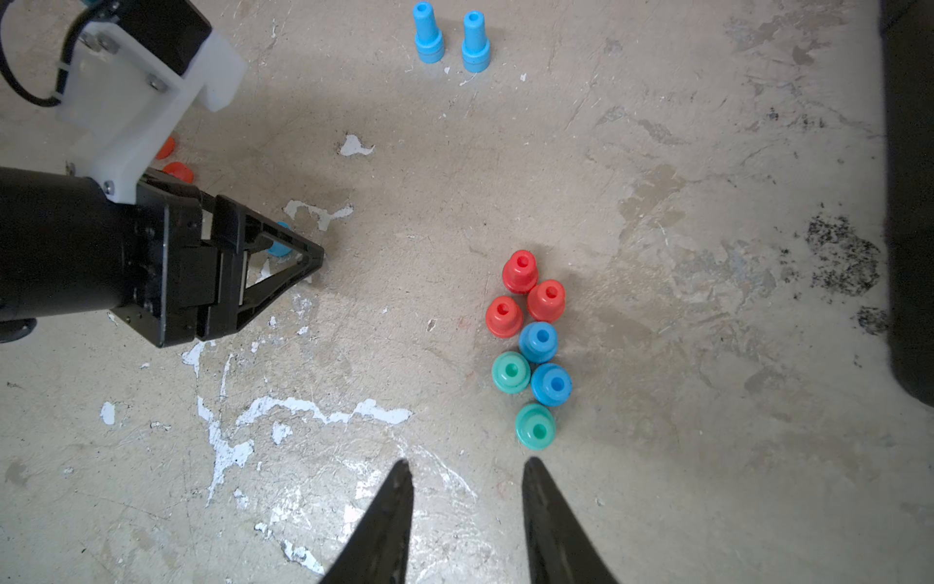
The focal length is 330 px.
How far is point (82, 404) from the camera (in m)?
0.25
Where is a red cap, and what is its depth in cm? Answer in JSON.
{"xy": [520, 270], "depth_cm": 21.6}
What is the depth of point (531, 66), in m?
0.30
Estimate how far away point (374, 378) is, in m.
0.24
